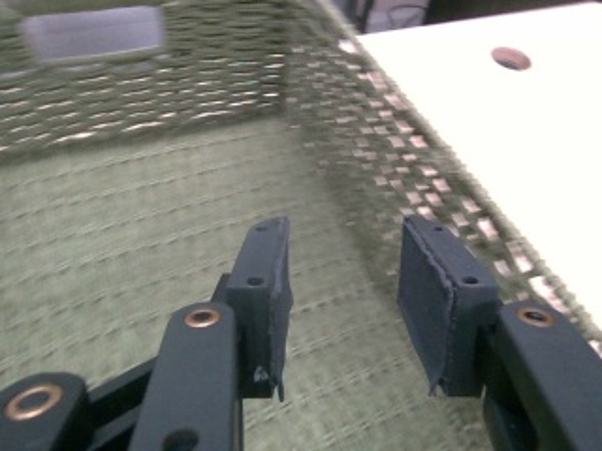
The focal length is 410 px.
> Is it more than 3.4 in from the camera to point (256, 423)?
Yes
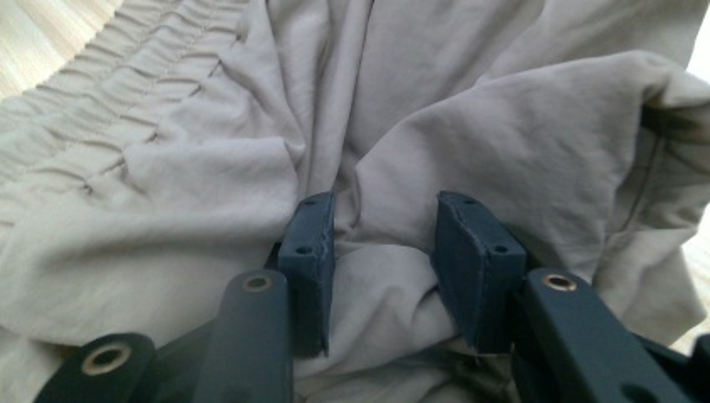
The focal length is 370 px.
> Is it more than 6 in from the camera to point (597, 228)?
No
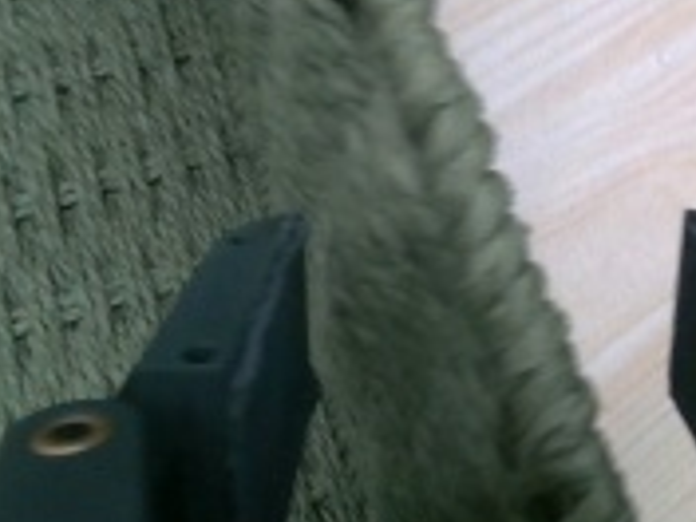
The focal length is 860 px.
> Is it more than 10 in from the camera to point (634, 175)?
No
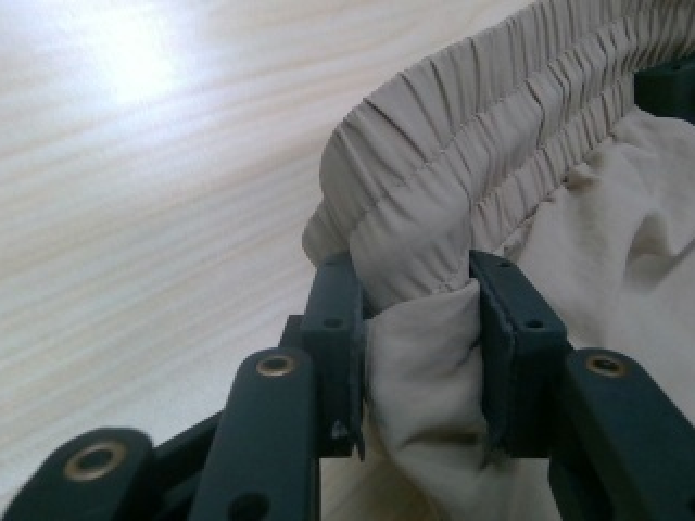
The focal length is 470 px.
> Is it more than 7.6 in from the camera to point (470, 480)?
No
